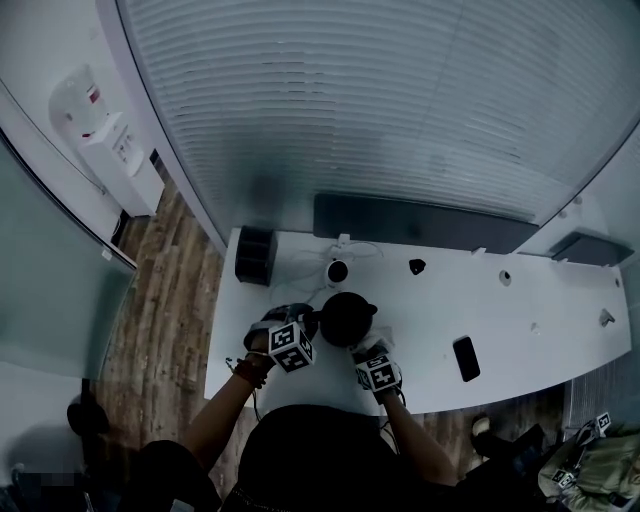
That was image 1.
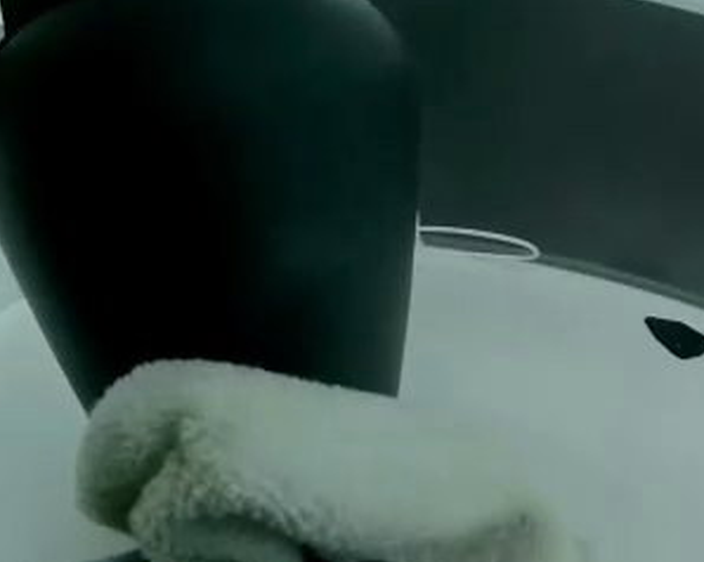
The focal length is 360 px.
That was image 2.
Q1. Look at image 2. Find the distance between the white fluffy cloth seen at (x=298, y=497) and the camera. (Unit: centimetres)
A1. around 6.8 centimetres

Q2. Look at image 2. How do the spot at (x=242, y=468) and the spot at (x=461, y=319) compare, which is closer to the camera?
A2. the spot at (x=242, y=468)

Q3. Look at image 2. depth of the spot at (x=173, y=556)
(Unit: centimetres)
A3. around 5.6 centimetres

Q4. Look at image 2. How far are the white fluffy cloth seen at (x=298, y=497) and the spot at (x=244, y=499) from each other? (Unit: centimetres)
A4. around 1.2 centimetres

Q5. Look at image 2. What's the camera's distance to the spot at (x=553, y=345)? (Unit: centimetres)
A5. around 26.2 centimetres

